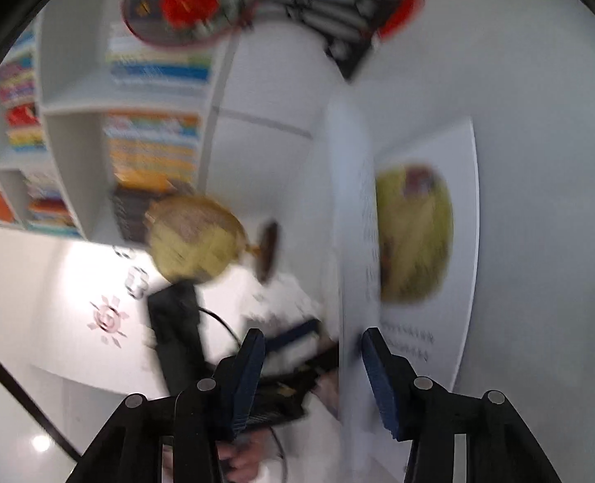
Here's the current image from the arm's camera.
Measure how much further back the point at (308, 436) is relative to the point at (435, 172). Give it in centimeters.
The point at (308, 436) is more remote from the camera than the point at (435, 172) by 7.5 cm.
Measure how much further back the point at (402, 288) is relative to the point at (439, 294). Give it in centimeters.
The point at (402, 288) is more remote from the camera than the point at (439, 294) by 2.9 cm.
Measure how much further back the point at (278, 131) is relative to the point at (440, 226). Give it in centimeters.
The point at (278, 131) is more remote from the camera than the point at (440, 226) by 28.7 cm.
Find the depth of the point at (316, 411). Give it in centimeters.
The camera is separated from the point at (316, 411) by 21.3 cm.
